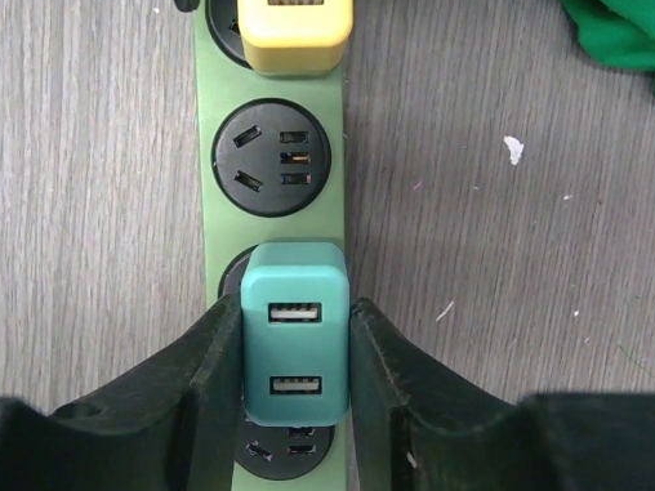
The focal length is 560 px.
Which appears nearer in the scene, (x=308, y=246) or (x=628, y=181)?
(x=308, y=246)

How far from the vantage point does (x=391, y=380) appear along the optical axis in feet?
0.289

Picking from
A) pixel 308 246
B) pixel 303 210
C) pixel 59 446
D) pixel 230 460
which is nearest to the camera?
pixel 59 446

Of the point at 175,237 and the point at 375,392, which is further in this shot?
the point at 175,237

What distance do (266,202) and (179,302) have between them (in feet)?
0.201

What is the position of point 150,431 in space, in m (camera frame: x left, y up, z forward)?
(0.021, -0.021, 0.064)

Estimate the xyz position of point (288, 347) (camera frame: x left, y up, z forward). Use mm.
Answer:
(9, -24, 130)

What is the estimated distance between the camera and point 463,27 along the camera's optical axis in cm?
19.7

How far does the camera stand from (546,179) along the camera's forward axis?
0.680 feet

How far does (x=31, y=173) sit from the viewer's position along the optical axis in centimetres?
19.7

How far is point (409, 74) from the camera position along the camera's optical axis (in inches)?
7.82

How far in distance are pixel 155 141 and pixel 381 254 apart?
0.301ft

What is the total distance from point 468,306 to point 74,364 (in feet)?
0.497

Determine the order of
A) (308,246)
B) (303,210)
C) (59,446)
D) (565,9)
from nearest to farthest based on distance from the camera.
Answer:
(59,446) < (308,246) < (303,210) < (565,9)

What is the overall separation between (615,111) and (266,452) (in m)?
0.172

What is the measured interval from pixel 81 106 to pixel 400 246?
126 mm

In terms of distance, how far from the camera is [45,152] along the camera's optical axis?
0.196 m

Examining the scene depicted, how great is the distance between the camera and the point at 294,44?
0.123 m

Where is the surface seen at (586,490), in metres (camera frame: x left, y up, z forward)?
(-0.015, -0.014, 0.032)

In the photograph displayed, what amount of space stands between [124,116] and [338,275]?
4.45 inches

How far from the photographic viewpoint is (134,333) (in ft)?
0.682

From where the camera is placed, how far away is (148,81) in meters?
0.194

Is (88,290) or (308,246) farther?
(88,290)
